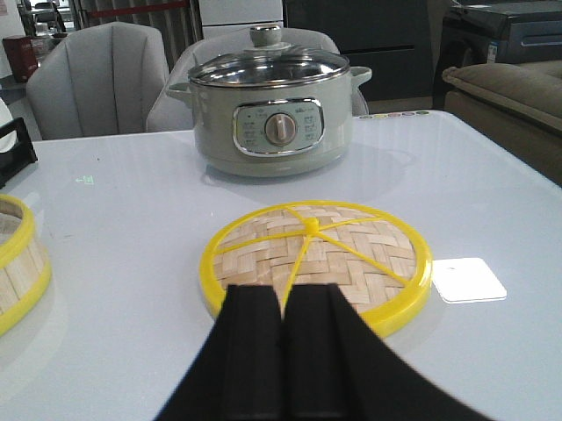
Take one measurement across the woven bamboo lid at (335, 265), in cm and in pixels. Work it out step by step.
True span ≈ 21.2 cm
Edges: (206, 249), (430, 277)
Span in pixels = sqrt((430 - 206)^2 + (277 - 249)^2) = 226 px
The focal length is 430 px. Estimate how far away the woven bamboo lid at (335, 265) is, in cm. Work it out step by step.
Depth = focal length * true span / span in pixels = 430 * 21.2 / 226 = 40.3 cm
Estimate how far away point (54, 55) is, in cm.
143.4
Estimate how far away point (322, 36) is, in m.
1.017
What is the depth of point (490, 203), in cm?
52.4
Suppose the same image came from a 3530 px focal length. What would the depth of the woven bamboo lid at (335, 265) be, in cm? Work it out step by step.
Depth = focal length * true span / span in pixels = 3530 * 21.2 / 226 = 331.1 cm
